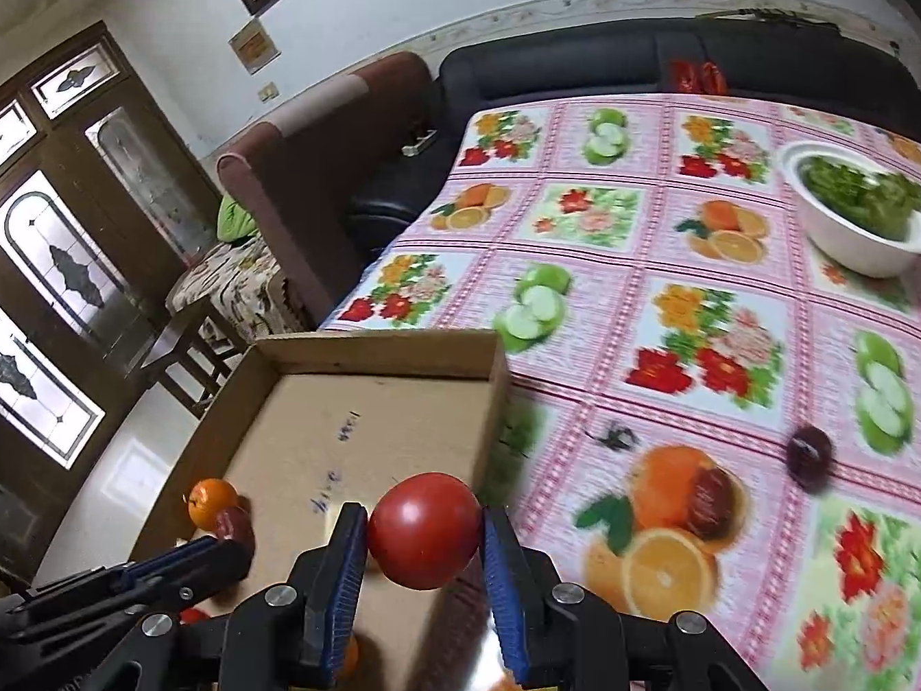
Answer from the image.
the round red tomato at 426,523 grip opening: 32mm
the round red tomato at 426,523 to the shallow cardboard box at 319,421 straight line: 190mm
